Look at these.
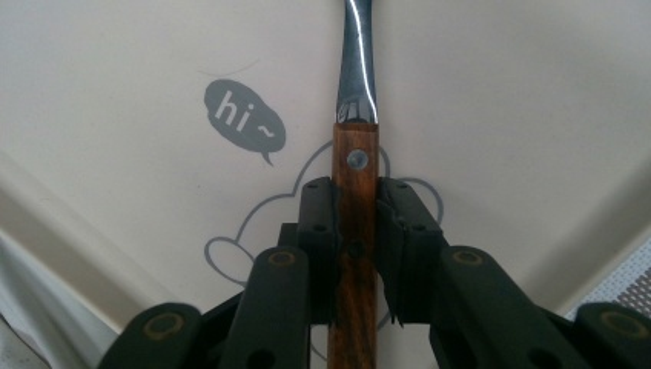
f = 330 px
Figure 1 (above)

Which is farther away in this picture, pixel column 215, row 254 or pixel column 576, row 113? Pixel column 215, row 254
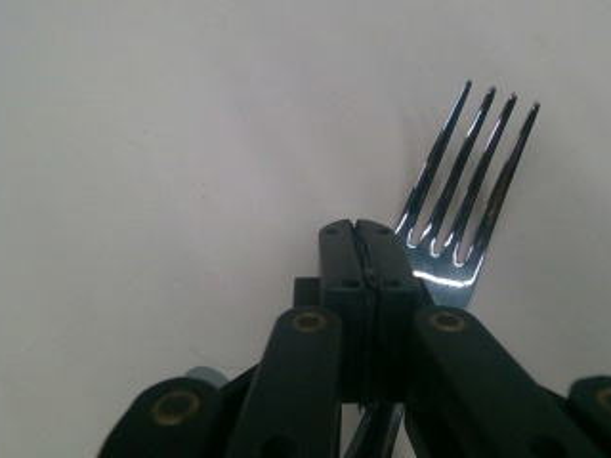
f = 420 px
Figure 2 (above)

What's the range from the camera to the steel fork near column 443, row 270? 3.8 inches
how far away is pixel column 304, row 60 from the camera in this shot 5.0 inches
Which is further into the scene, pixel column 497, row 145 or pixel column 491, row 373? Pixel column 497, row 145
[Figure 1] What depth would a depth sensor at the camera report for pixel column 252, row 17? 4.3 inches
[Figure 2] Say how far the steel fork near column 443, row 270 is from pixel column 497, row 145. 1.8 inches
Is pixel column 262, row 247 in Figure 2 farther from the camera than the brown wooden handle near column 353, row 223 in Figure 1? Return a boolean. True
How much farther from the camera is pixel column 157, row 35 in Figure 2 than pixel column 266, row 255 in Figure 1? 2.5 inches
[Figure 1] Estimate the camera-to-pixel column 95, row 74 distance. 4.7 inches
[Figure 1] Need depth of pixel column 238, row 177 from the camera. 4.6 inches
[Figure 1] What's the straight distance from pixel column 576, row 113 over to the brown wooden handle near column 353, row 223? 3.1 inches
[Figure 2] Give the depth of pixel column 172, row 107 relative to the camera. 5.1 inches
